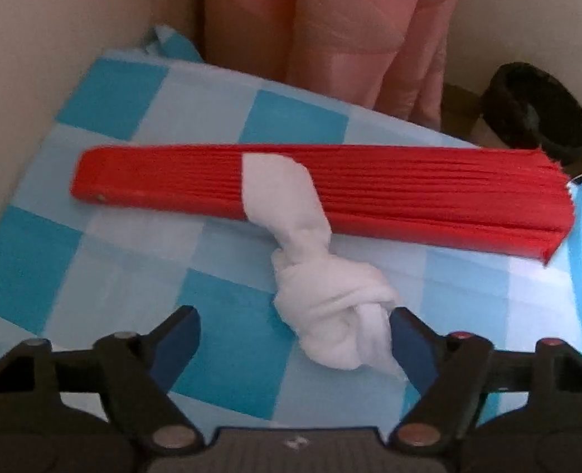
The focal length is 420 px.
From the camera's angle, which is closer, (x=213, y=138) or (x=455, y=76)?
(x=213, y=138)

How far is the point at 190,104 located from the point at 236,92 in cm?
2.8

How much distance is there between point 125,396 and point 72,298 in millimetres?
123

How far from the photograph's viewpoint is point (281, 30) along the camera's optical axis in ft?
1.128

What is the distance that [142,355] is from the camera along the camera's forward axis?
10.5 cm

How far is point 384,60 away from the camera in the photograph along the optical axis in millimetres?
287

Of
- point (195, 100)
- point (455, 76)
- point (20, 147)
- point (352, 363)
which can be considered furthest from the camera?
point (455, 76)

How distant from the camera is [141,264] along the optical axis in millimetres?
186

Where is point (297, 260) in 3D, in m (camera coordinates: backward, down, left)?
(-0.166, 0.010, -0.003)

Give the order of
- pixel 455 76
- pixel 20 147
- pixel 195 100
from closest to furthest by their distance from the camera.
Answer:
pixel 20 147 → pixel 195 100 → pixel 455 76

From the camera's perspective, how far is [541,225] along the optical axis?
0.203 m

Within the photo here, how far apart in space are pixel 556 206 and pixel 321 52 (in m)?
0.197

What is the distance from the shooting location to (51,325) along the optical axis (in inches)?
6.60

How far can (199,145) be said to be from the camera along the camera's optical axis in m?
0.199

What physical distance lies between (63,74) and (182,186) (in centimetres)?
10.7

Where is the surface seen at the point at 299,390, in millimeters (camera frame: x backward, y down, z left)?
(-174, 67, -4)

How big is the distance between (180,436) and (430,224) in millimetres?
169

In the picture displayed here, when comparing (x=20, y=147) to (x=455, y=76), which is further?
(x=455, y=76)

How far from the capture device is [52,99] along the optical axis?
20.2 centimetres

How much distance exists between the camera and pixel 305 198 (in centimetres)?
17.3

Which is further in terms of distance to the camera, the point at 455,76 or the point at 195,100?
the point at 455,76

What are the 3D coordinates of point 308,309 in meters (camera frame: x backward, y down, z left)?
(-0.160, 0.028, -0.007)

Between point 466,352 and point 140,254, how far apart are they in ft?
0.492
